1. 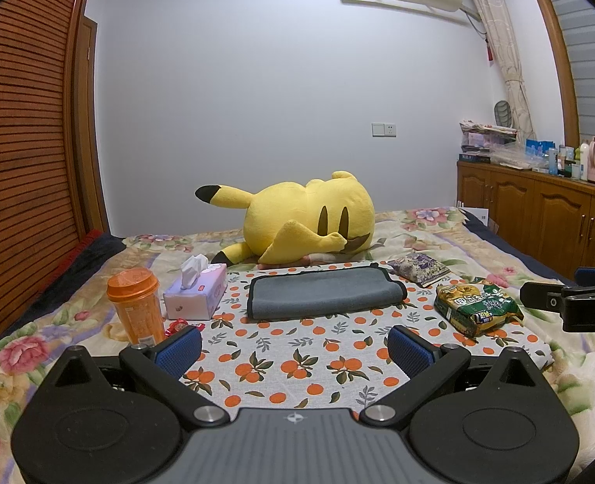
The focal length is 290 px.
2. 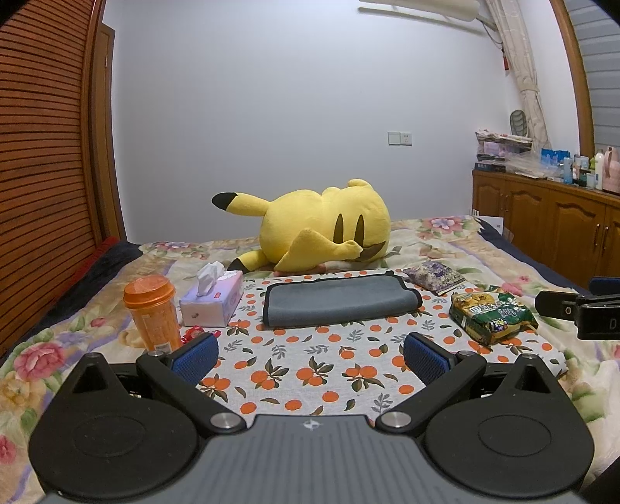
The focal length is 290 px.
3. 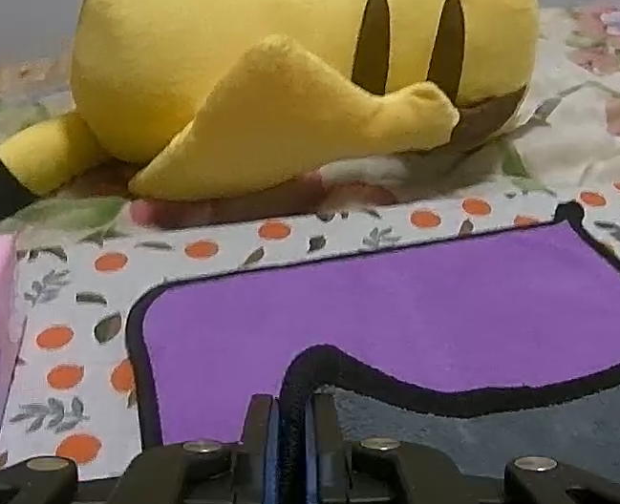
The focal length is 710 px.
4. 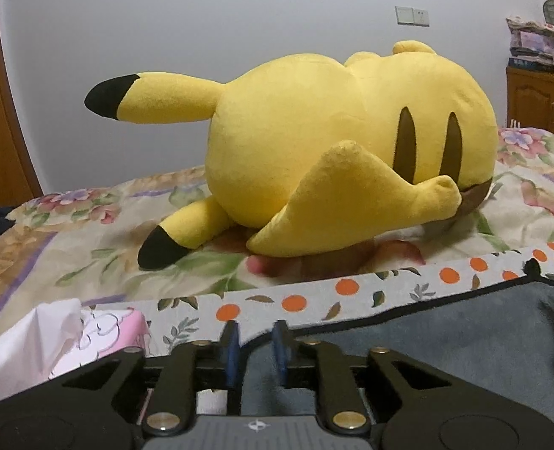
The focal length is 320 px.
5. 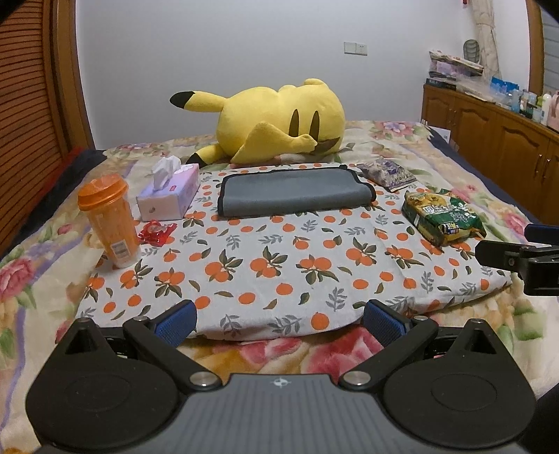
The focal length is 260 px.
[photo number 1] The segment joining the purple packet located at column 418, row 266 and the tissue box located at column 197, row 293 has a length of 18.7 in.
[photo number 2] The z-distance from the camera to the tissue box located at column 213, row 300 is 19.6 in.
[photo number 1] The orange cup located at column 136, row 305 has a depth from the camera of 13.7 in.
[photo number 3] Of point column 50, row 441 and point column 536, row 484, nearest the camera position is point column 536, row 484.
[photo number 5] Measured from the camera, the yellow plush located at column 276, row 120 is 26.3 in away.
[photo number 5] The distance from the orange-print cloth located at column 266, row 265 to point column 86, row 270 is 13.1 in.
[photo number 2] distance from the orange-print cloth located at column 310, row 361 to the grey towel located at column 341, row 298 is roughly 7.1 in
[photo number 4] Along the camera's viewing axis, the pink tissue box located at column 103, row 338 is 6.3 in out.
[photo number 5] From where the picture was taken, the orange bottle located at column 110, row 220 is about 12.1 in away.
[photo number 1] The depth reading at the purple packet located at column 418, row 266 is 24.3 in.
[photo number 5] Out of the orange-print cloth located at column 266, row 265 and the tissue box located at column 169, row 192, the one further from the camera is the tissue box.
